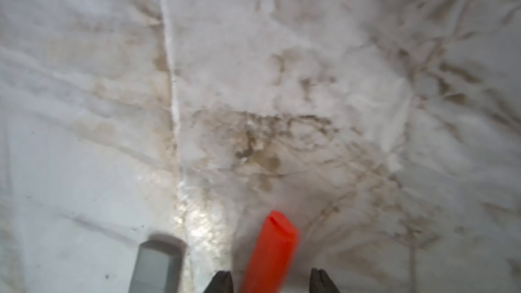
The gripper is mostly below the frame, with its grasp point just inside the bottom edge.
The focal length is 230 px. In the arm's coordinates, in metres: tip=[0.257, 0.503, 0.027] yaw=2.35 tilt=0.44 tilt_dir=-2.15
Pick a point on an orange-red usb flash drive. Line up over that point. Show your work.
Orange-red usb flash drive: at (277, 242)
Spot straight below the gripper: (274, 282)
Offset right in the image ≈ 0.002 m
Offset up in the image ≈ 0.016 m
Image right, in the arm's axes = (cos(yaw), sin(yaw)) = (cos(2.35), sin(2.35)) = (-0.703, 0.711)
Image up, in the arm's axes = (-sin(yaw), cos(yaw)) = (-0.711, -0.703)
Move = offset right × image right + offset up × image up = 0.002 × (-0.703, 0.711) + 0.016 × (-0.711, -0.703) = (-0.013, -0.010) m
Target = tip + move = (0.257, 0.503) + (-0.013, -0.010) = (0.244, 0.493) m
Distance to move = √((-0.013)² + (-0.010)²) = 0.016 m
Lined up already (within 0.02 m)? 0.016 < 0.02, so yes
